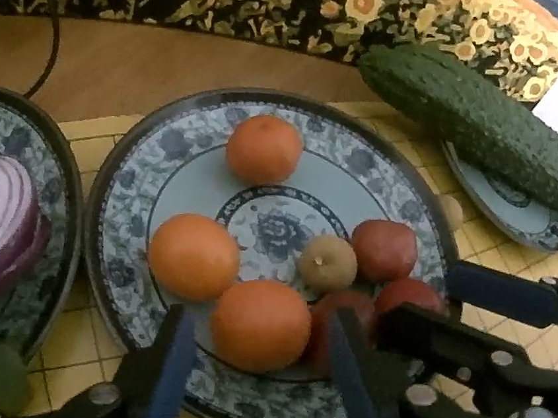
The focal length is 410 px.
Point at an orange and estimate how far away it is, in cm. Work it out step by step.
Location: (193, 255)
Endpoints: (155, 231), (232, 282)
Size in pixels = sqrt((232 - 155)**2 + (282 - 231)**2) = 92 px
Physical size ~ 3.4 cm
Distance = focal length * physical size / size in pixels = 410 * 3.4 / 92 = 15.2 cm
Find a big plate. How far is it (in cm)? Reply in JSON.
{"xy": [167, 169], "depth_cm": 18.7}
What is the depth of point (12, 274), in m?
0.108
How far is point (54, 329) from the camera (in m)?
0.142
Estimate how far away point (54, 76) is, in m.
0.221
